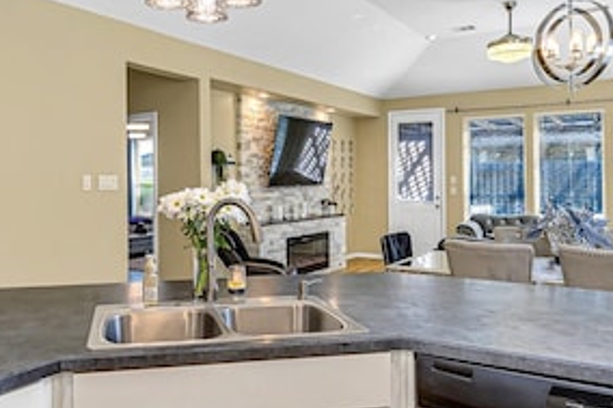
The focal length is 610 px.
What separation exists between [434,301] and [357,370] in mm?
596

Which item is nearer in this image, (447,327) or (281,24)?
(447,327)

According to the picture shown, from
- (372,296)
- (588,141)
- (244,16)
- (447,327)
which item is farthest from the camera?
(588,141)

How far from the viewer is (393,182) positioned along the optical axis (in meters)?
9.90

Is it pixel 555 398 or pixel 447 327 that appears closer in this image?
pixel 555 398

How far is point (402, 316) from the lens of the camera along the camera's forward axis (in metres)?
1.89

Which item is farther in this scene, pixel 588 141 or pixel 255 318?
pixel 588 141

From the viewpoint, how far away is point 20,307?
6.24 ft

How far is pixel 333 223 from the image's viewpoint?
8.92 metres

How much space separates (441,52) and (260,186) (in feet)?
10.3

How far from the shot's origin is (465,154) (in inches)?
375

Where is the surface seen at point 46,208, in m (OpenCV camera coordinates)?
(-1.76, 0.03, 3.94)

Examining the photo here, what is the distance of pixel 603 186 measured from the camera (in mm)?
8725

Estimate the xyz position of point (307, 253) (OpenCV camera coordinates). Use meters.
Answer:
(-0.03, 0.66, 8.19)

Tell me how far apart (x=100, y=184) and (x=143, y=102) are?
6.20 feet

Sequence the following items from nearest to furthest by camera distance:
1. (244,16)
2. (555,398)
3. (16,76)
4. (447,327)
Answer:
(555,398) → (447,327) → (16,76) → (244,16)

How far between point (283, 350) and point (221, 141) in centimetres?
534

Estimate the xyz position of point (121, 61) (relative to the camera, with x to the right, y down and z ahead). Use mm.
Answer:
(-1431, -1095, 4572)

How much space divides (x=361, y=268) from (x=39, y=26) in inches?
249

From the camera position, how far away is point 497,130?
30.9ft

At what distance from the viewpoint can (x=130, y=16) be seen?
4.56 metres

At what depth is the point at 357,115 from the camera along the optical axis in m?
9.75

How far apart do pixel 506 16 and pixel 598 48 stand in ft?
11.2
